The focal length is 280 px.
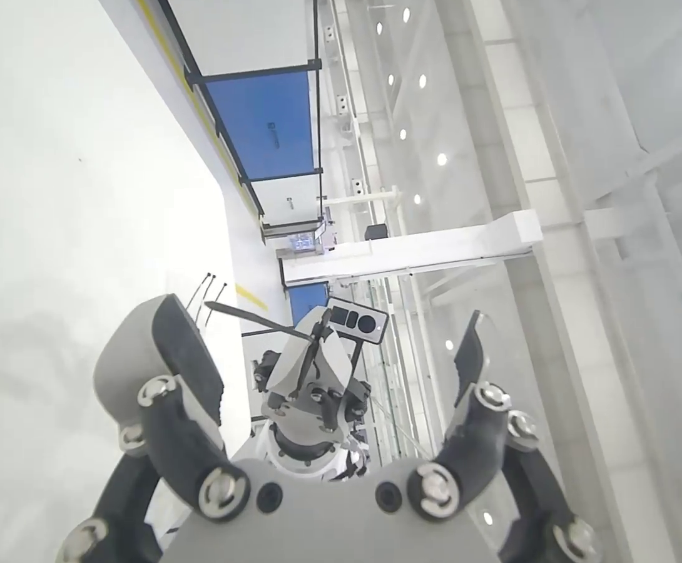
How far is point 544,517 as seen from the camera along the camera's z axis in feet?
0.219

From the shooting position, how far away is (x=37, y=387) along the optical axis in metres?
0.175

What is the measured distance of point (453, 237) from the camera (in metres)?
3.621

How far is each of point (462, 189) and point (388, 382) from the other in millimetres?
3381

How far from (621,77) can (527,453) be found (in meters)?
4.390

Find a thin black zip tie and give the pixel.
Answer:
(219, 294)

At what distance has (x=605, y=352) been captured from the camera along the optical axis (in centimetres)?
298.3

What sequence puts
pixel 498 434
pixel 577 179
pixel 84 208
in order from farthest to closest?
pixel 577 179, pixel 84 208, pixel 498 434

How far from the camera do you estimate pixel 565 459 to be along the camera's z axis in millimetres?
3156

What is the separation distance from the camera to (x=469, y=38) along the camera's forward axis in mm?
3888

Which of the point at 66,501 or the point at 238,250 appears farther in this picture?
the point at 238,250

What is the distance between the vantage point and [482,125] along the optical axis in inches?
151.77

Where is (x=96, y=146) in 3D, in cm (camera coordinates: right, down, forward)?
(-23.5, -12.9, 25.7)

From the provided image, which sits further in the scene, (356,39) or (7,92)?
(356,39)

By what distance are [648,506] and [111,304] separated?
4402mm

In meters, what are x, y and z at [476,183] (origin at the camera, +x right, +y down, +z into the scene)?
(1.801, -1.315, 3.870)

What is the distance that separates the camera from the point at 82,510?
194mm

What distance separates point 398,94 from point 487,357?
5.824 m
